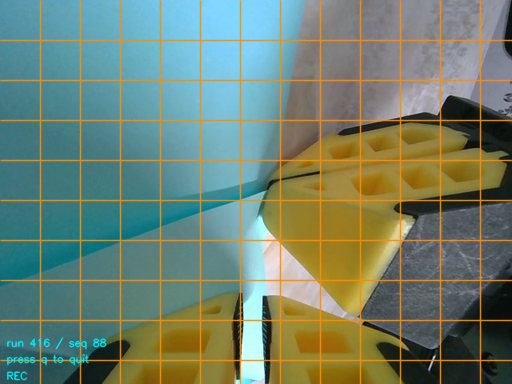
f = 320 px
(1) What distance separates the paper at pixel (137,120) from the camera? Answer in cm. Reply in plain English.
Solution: Approximately 6.1 cm.
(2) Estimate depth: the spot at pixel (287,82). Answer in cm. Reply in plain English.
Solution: About 9.6 cm.
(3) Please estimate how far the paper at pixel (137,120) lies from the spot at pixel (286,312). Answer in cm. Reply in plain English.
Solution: Roughly 5.7 cm.
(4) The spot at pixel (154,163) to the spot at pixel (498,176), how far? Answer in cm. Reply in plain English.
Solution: 8.3 cm or so.
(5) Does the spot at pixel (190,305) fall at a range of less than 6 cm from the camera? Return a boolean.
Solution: false
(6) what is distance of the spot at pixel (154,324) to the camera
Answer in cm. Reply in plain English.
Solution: Approximately 7.2 cm.
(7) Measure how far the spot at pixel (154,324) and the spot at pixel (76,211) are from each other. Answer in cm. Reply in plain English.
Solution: approx 3.2 cm
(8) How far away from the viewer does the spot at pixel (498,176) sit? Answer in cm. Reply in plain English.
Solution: The camera is 7.7 cm from the spot at pixel (498,176).
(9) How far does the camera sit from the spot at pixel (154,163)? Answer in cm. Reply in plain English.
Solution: The spot at pixel (154,163) sits about 6.8 cm away.
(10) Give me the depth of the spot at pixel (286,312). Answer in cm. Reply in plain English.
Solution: The camera is 7.9 cm from the spot at pixel (286,312).
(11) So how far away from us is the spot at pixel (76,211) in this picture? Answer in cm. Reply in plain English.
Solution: Looks like 5.8 cm.
